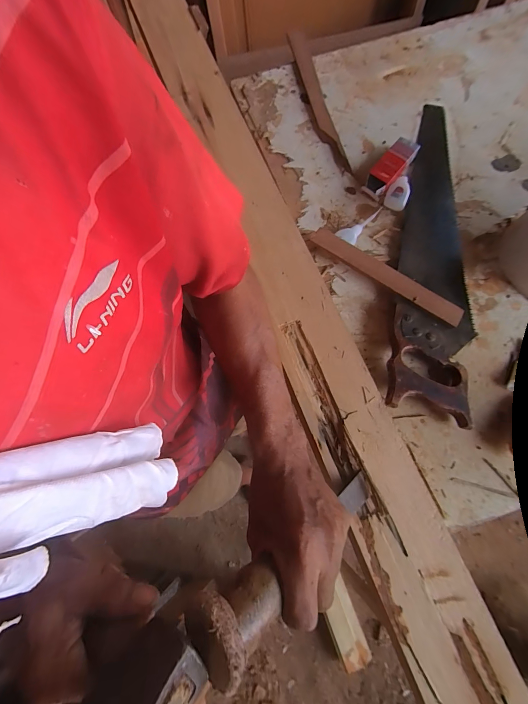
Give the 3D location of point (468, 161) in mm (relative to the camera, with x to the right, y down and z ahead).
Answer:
(364, -338, 518)

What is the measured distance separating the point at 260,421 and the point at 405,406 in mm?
234

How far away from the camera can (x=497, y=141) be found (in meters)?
0.531

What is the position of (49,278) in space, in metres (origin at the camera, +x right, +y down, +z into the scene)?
(-0.096, -0.033, 0.131)

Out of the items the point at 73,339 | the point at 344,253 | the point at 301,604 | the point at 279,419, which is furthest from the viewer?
the point at 344,253

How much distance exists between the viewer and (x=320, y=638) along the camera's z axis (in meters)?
1.045

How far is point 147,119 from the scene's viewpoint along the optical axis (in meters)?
0.148

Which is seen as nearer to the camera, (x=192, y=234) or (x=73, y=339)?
(x=73, y=339)

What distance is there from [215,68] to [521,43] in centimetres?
62.2

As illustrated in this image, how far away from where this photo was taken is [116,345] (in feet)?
0.586

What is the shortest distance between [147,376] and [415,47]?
33.52 inches

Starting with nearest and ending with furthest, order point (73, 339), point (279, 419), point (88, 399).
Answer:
1. point (73, 339)
2. point (88, 399)
3. point (279, 419)

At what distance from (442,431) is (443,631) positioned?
0.213 meters

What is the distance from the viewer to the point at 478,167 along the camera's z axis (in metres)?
0.517

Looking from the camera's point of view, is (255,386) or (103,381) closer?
(103,381)

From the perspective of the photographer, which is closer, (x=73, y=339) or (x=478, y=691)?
(x=73, y=339)

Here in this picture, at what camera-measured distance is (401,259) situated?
0.468 m

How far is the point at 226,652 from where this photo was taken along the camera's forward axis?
0.172m

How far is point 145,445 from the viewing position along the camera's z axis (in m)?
0.223

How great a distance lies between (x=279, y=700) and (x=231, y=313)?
142.1cm

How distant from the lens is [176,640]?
0.594 ft

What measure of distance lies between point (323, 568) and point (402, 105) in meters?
0.748

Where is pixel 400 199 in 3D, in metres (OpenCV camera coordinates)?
(0.231, -0.257, 0.492)
